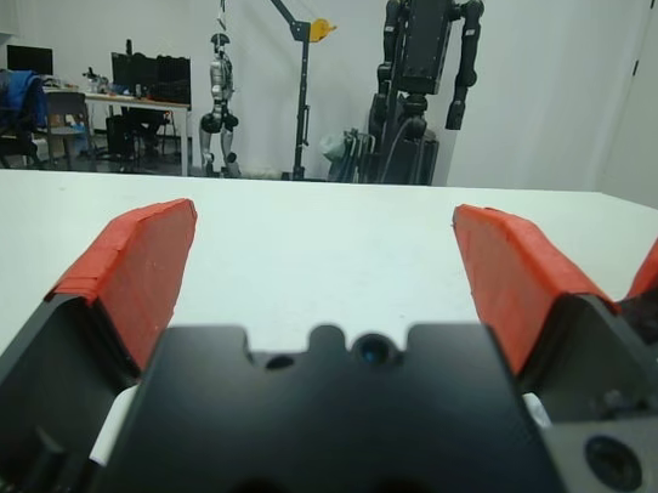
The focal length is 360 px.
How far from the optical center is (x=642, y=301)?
0.646 feet

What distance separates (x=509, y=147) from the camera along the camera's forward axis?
7.478 feet

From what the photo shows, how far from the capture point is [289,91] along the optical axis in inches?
101.24

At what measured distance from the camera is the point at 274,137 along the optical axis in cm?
267.8

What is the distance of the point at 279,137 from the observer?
268.3 centimetres

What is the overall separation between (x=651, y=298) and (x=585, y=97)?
2633 mm

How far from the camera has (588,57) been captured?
7.047 ft

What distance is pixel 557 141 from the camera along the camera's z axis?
2.295 m

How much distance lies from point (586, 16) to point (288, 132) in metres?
1.946

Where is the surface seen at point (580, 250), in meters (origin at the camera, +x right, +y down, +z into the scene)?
(0.310, 0.005, 0.449)

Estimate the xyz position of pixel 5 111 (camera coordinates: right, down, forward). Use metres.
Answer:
(-1.718, -0.719, 1.899)

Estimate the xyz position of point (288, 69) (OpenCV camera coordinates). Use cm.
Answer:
(-28.1, -122.1, 252.0)

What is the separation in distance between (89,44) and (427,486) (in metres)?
4.560

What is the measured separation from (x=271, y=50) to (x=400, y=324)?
2643 millimetres

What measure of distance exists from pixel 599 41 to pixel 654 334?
272.1 centimetres

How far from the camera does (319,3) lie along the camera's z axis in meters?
2.472

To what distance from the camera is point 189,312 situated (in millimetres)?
252
